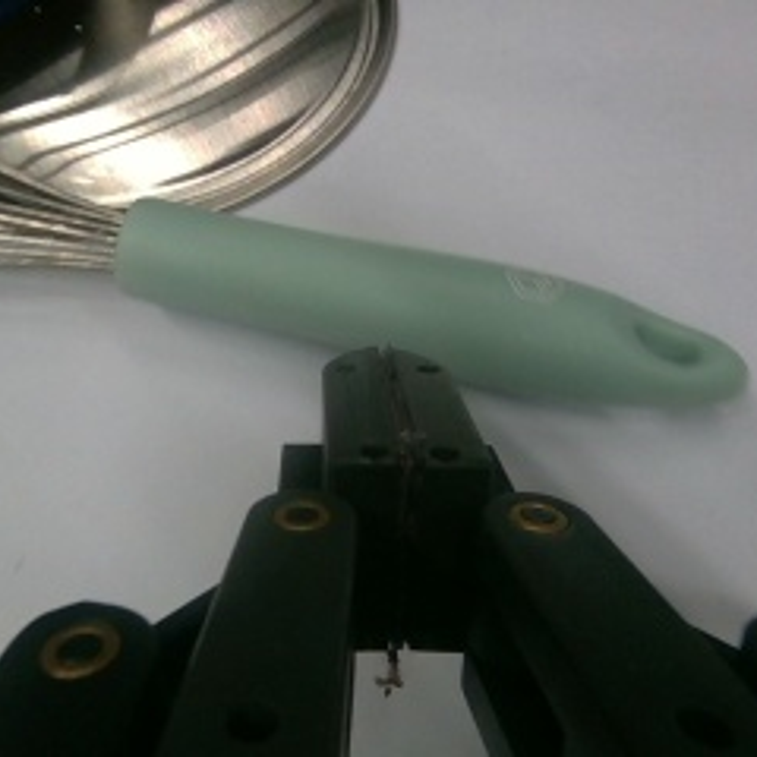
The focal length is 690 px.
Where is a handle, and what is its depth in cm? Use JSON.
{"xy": [402, 298], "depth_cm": 12.7}
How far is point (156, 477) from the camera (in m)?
0.144
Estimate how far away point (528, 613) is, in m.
0.062
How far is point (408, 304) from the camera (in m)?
0.126
